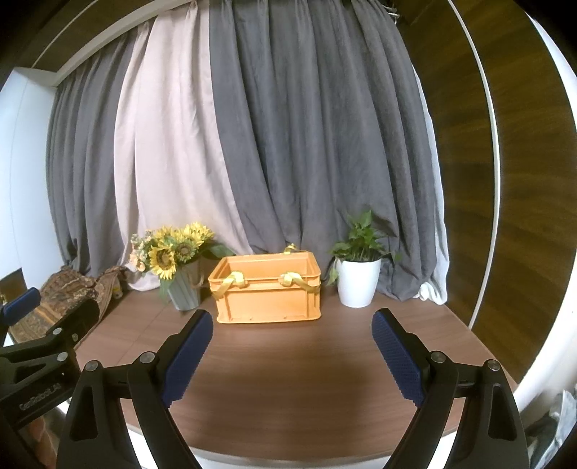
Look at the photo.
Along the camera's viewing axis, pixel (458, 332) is 0.449 meters out.
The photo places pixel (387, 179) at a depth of 0.601 meters.
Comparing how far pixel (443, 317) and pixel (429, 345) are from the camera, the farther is pixel (443, 317).
